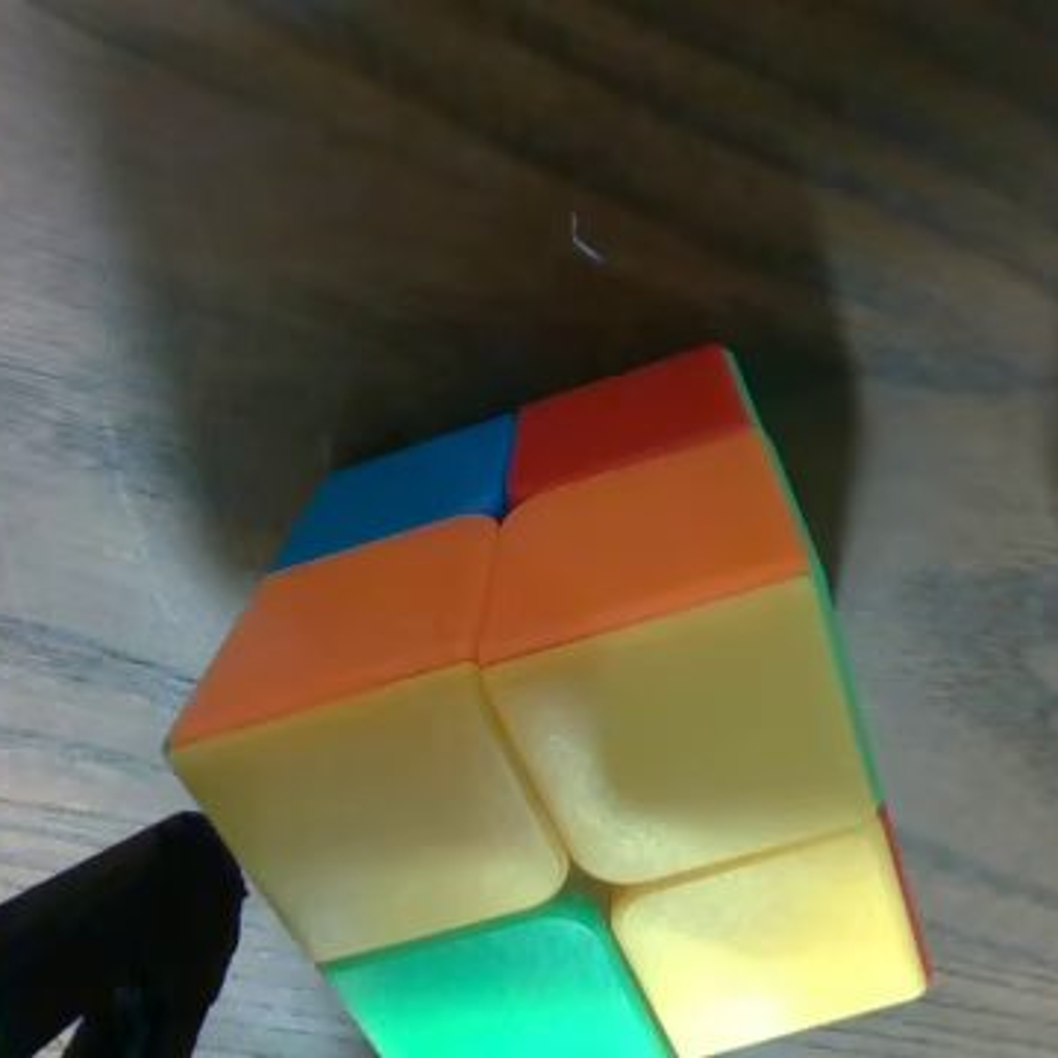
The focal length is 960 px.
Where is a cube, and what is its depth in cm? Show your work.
Position in the image: (521, 730)
Edges: (238, 856), (842, 661)
Size in pixels = √((842 - 238)² + (856 - 661)²) = 635 px
Actual size ≈ 5.1 cm
Distance from the camera = focal length × actual size / size in pixels = 960 × 5.1 / 635 = 7.7 cm
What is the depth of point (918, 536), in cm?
12.1
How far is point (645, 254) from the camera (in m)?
0.102
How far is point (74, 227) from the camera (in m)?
0.097
